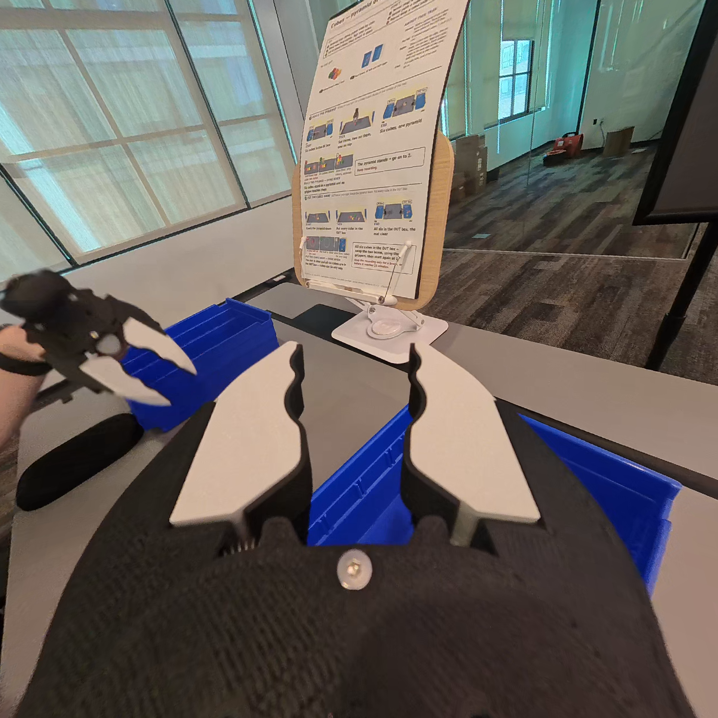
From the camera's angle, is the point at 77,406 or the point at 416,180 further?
the point at 77,406

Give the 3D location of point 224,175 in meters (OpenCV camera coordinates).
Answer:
(-1.272, -1.727, 2.842)

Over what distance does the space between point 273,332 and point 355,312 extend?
0.742ft

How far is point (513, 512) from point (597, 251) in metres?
3.01

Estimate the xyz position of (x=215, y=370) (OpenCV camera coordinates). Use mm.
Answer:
(-269, 21, 563)

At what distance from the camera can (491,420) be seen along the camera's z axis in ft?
0.28

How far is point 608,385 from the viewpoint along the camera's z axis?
0.42 metres

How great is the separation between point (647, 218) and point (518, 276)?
1842mm

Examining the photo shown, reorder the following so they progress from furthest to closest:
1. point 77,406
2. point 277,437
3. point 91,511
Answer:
1. point 77,406
2. point 91,511
3. point 277,437

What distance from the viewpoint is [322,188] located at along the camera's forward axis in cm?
53.0

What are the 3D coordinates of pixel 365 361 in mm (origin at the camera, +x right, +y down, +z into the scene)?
(12, 5, 589)

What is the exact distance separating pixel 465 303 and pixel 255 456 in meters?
2.23

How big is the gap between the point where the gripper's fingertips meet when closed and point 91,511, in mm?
541

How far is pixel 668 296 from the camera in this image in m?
1.69

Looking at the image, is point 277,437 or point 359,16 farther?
point 359,16

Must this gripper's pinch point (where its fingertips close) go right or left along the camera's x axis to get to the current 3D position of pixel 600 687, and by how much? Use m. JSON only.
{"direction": "right", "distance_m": 0.032}

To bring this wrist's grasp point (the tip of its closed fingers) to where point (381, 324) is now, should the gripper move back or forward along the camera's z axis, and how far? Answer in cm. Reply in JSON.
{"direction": "forward", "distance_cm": 52.0}

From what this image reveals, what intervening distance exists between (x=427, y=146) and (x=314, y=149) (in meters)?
0.24

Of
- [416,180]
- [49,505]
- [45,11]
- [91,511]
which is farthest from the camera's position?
[45,11]

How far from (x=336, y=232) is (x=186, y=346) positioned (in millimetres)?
447

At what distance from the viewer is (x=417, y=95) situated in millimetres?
388

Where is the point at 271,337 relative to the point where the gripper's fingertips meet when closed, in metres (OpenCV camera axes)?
(-0.182, -0.039, 0.485)

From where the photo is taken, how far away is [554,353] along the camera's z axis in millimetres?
498

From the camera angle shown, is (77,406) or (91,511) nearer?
(91,511)

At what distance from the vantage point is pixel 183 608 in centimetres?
4.6

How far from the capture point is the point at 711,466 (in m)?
0.31

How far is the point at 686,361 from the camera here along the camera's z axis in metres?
1.30
